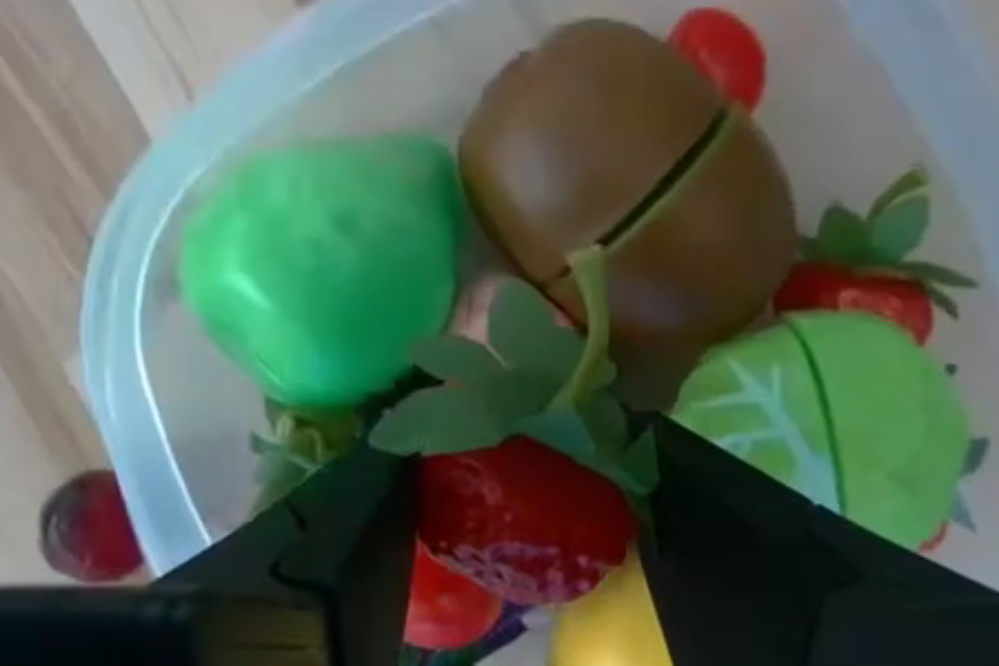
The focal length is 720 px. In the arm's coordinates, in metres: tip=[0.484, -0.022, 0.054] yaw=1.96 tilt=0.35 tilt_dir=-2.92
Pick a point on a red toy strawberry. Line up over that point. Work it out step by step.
Red toy strawberry: at (538, 469)
Spot straight below the gripper: (538, 449)
Gap right in the image ≈ -0.002 m
Gap up in the image ≈ 0.000 m
Image right, in the arm's axes = (cos(yaw), sin(yaw)) = (cos(1.96), sin(1.96)) = (-0.379, 0.925)
Image up, in the arm's axes = (-sin(yaw), cos(yaw)) = (-0.925, -0.379)
Move = gap right × image right + gap up × image up = -0.002 × (-0.379, 0.925) + 0.000 × (-0.925, -0.379) = (0.001, -0.002) m
Target = tip + move = (0.484, -0.022) + (0.001, -0.002) = (0.485, -0.024) m
Distance to move = √(0.001² + (-0.002)²) = 0.002 m
Lined up to begin with (within 0.02 m)? 0.002 < 0.02, so yes
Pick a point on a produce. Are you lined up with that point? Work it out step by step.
Produce: at (320, 240)
Spot straight below the gripper: (538, 449)
Gap right in the image ≈ -0.033 m
Gap up in the image ≈ 0.032 m
Image right, in the arm's axes = (cos(yaw), sin(yaw)) = (cos(1.96), sin(1.96)) = (-0.379, 0.925)
Image up, in the arm's axes = (-sin(yaw), cos(yaw)) = (-0.925, -0.379)
Move = gap right × image right + gap up × image up = -0.033 × (-0.379, 0.925) + 0.032 × (-0.925, -0.379) = (-0.017, -0.043) m
Target = tip + move = (0.484, -0.022) + (-0.017, -0.043) = (0.467, -0.065) m
Distance to move = √((-0.017)² + (-0.043)²) = 0.046 m
Lined up (within 0.02 m)? 0.046 ≥ 0.02, so no
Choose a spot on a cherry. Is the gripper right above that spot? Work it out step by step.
Cherry: at (89, 536)
Spot straight below the gripper: (538, 449)
Gap right in the image ≈ -0.087 m
Gap up in the image ≈ -0.025 m
Image right, in the arm's axes = (cos(yaw), sin(yaw)) = (cos(1.96), sin(1.96)) = (-0.379, 0.925)
Image up, in the arm's axes = (-sin(yaw), cos(yaw)) = (-0.925, -0.379)
Move = gap right × image right + gap up × image up = -0.087 × (-0.379, 0.925) + (-0.025) × (-0.925, -0.379) = (0.056, -0.071) m
Target = tip + move = (0.484, -0.022) + (0.056, -0.071) = (0.540, -0.093) m
Distance to move = √(0.056² + (-0.071)²) = 0.090 m
Lined up (within 0.02 m)? 0.090 ≥ 0.02, so no
